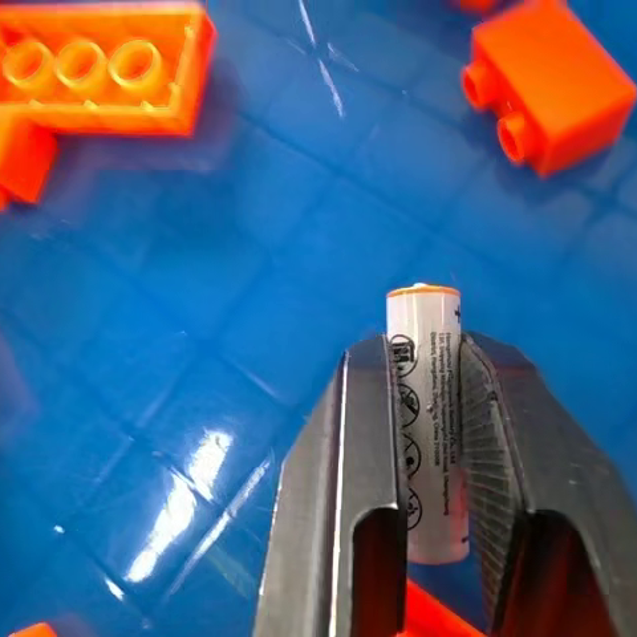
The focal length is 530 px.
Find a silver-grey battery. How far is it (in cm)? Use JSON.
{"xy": [426, 397], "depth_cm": 9.2}
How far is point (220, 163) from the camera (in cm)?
14.2
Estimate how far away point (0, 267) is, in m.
0.144
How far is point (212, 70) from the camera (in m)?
0.149
